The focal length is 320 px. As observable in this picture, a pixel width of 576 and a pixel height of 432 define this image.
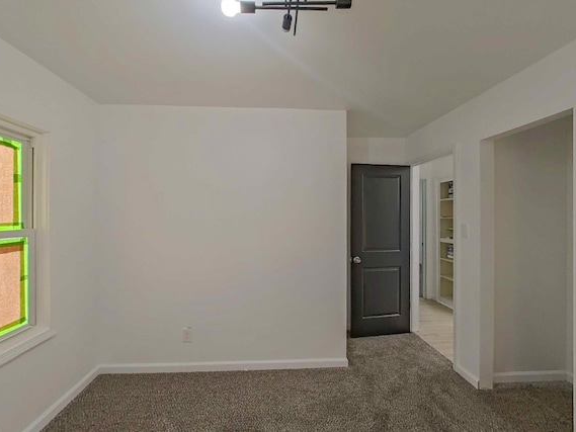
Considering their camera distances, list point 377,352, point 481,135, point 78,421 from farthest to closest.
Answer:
point 377,352 → point 481,135 → point 78,421

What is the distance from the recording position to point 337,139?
3098 millimetres

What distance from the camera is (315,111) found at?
3064mm

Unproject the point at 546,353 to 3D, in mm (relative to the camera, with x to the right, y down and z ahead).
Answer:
(2291, 1222, 2855)

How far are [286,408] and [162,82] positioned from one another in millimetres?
2648

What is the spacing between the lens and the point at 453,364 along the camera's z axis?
122 inches

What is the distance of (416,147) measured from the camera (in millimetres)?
3810

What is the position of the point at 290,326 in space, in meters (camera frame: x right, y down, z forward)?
(0.02, 1.06, 3.06)

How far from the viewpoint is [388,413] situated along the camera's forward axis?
7.73 ft

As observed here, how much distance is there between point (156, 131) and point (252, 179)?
3.26ft

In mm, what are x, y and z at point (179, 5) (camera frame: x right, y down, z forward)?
(-524, -1017, 1545)

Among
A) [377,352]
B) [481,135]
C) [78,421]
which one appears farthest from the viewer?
[377,352]

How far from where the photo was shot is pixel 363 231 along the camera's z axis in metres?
3.89

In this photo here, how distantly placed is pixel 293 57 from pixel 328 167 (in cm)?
124

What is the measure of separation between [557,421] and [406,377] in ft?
3.40

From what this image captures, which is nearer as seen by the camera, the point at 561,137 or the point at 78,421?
the point at 78,421

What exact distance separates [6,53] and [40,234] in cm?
116

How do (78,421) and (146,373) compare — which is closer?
(78,421)

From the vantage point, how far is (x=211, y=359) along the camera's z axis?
9.86 feet

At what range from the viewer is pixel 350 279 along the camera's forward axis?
12.9ft

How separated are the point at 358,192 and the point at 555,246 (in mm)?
1913

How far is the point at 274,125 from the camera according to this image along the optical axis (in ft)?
10.0

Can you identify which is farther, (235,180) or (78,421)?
(235,180)
